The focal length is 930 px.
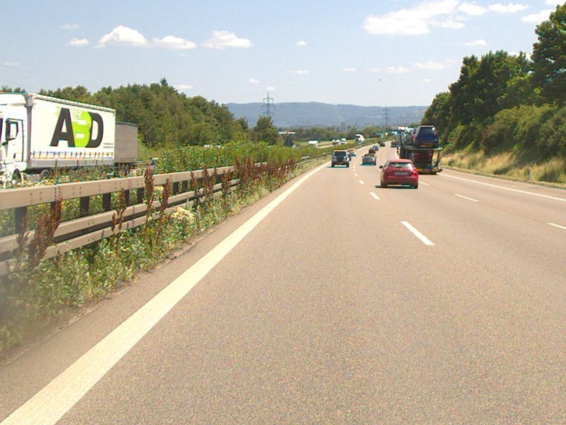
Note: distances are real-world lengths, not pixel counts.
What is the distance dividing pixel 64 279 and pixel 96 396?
3.42 metres

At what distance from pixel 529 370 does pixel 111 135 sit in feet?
154

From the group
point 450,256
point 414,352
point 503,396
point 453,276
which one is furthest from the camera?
point 450,256

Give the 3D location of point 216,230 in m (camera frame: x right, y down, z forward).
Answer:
(-1.40, 0.35, 19.97)

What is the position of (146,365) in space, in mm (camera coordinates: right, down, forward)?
(-1009, 1082, 7102)

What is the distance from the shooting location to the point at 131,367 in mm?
6983

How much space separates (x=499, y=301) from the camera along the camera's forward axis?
1017 centimetres

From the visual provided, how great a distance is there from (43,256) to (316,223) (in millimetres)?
13978

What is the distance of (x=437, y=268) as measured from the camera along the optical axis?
13380 mm

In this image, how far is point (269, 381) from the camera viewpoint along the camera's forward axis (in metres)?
6.60

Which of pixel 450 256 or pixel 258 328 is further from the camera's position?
pixel 450 256

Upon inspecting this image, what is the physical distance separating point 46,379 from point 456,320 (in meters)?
4.11

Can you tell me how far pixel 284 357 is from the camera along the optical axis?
7374 mm

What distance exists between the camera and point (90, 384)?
6.56 meters

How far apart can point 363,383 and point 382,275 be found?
5.97m

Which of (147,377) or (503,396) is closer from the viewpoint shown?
(503,396)

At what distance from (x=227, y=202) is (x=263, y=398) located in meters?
18.2

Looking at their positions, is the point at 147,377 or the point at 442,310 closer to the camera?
the point at 147,377

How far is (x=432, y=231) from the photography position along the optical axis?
64.8 feet

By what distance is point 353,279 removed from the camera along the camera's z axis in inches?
474

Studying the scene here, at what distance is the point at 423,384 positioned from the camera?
6.52 metres

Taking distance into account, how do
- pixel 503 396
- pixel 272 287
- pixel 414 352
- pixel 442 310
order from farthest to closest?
pixel 272 287 → pixel 442 310 → pixel 414 352 → pixel 503 396

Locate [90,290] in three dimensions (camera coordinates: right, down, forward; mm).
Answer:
(-2043, 780, 10126)
